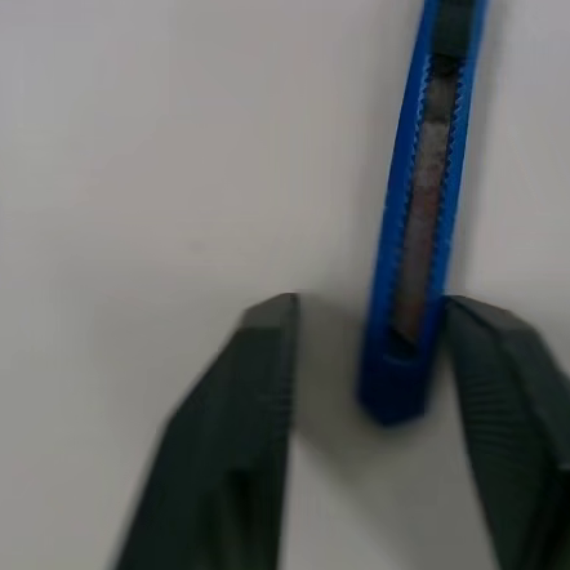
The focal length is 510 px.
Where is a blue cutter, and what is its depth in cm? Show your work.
Position in the image: (432, 133)
Opposite edges: (389, 185), (456, 195)
Size in pixels = √((456 - 389)² + (195 - 185)²) = 68 px
Physical size ≈ 1.3 cm
Depth = focal length × physical size / size in pixels = 510 × 1.3 / 68 = 9.8 cm
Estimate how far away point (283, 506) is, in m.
0.076
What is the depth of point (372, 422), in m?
0.095
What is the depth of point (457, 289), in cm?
9.9
